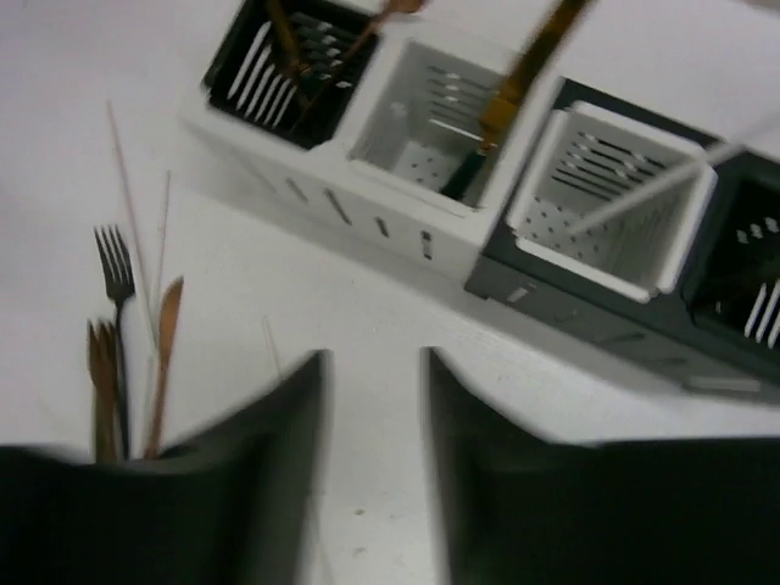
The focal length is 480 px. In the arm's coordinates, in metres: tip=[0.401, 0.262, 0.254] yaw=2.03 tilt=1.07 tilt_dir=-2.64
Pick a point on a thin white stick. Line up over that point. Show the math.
Thin white stick: at (724, 151)
Spot straight below the gripper: (411, 377)
Gap right in the image: about 0.160 m
Gap up in the image: about 0.100 m
Image right, in the arm's axes = (cos(yaw), sin(yaw)) = (cos(2.03), sin(2.03)) = (-0.443, 0.896)
Image up, in the arm's axes = (-sin(yaw), cos(yaw)) = (-0.896, -0.443)
Move = gap right * image right + gap up * image up = 0.160 * (-0.443, 0.896) + 0.100 * (-0.896, -0.443) = (-0.160, 0.099) m
Target = tip + move = (0.401, 0.262) + (-0.160, 0.099) = (0.241, 0.361) m
Length of the move = sqrt((-0.160)^2 + 0.099^2) = 0.188 m
Lined up already (within 0.02 m)? 0.188 >= 0.02, so no
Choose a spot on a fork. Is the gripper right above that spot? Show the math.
Fork: at (115, 256)
Spot straight below the gripper: (411, 377)
Gap right in the image: about -0.244 m
Gap up in the image: about 0.102 m
Image right, in the arm's axes = (cos(yaw), sin(yaw)) = (cos(2.03), sin(2.03)) = (-0.443, 0.896)
Image up, in the arm's axes = (-sin(yaw), cos(yaw)) = (-0.896, -0.443)
Move = gap right * image right + gap up * image up = -0.244 * (-0.443, 0.896) + 0.102 * (-0.896, -0.443) = (0.017, -0.264) m
Target = tip + move = (0.401, 0.262) + (0.017, -0.264) = (0.418, -0.002) m
Length of the move = sqrt(0.017^2 + (-0.264)^2) = 0.265 m
Lined up (within 0.02 m)? 0.265 >= 0.02, so no
